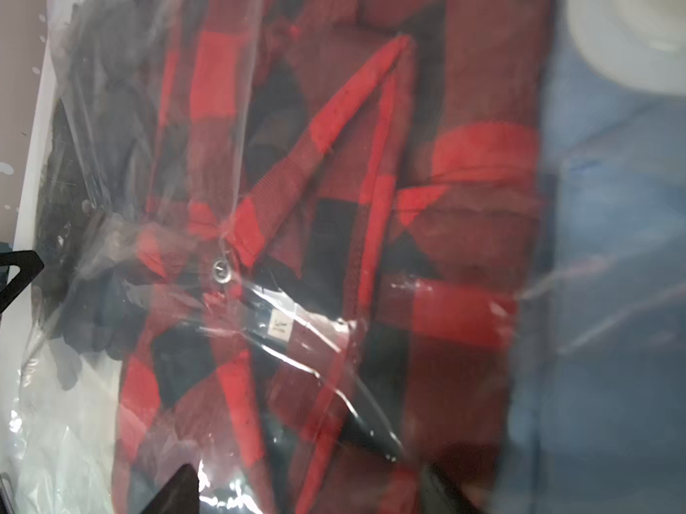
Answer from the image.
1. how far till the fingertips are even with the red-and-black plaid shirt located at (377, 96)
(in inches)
2.2
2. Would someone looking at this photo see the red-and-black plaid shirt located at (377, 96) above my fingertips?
yes
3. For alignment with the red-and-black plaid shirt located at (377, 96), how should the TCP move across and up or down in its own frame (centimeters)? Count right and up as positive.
(2.2, 9.3)
